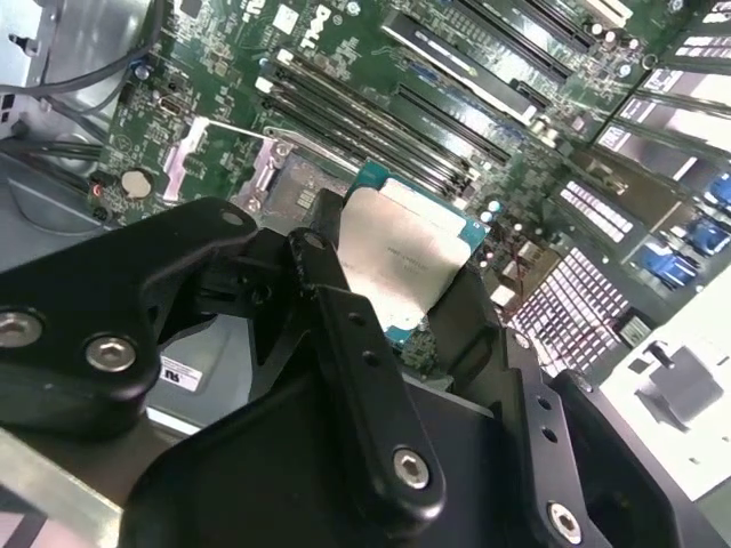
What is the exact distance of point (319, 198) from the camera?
0.465 ft

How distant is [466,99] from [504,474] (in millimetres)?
267

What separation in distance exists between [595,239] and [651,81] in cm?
11.6

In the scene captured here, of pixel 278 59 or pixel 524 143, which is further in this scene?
pixel 524 143

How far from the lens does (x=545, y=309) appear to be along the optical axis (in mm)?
300

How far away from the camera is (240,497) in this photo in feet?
0.183

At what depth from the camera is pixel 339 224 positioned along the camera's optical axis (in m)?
0.129

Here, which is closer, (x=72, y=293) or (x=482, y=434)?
(x=72, y=293)

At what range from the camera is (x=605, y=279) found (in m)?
0.263

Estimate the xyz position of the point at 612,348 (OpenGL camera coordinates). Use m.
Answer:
(0.123, -0.038, -0.221)

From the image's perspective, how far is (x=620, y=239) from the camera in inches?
9.35

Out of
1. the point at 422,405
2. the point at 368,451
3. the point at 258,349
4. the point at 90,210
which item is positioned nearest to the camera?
the point at 368,451

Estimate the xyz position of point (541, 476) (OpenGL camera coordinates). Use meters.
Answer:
(0.029, -0.033, -0.073)

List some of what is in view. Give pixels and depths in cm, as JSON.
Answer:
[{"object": "cpu", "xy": [407, 256], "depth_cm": 14.3}]

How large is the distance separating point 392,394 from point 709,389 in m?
0.271

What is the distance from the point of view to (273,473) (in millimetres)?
60

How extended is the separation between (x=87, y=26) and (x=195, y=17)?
0.254 ft

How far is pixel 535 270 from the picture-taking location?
1.083ft
